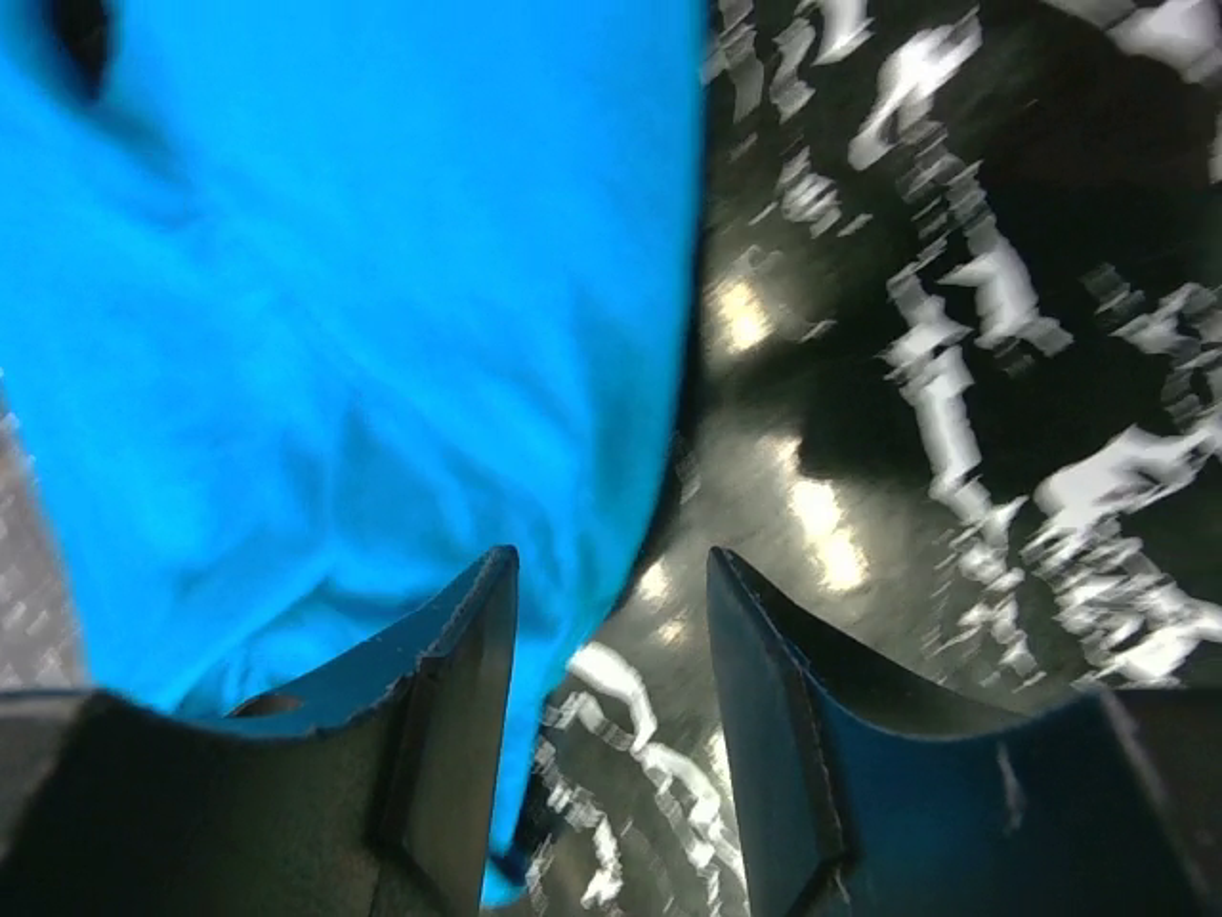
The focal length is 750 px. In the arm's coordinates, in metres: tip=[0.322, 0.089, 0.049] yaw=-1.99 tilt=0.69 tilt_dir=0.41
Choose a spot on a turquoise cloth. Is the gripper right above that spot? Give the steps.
Turquoise cloth: pixel (346, 276)
Going straight down, the gripper lands at: (693, 490)
Offset right in the picture ~ -0.101 m
Offset up in the picture ~ 0.044 m
Picture right, in the arm's axes = (cos(yaw), sin(yaw)) = (cos(-1.99), sin(-1.99)) = (-0.407, -0.913)
Picture up, in the arm's axes = (-sin(yaw), cos(yaw)) = (0.913, -0.407)
Move = offset right * picture right + offset up * picture up = -0.101 * (-0.407, -0.913) + 0.044 * (0.913, -0.407) = (0.081, 0.074) m
Target = tip + move = (0.322, 0.089) + (0.081, 0.074) = (0.403, 0.163) m
Distance to move = sqrt(0.081**2 + 0.074**2) = 0.110 m
Lined up (within 0.02 m)? 0.110 >= 0.02, so no
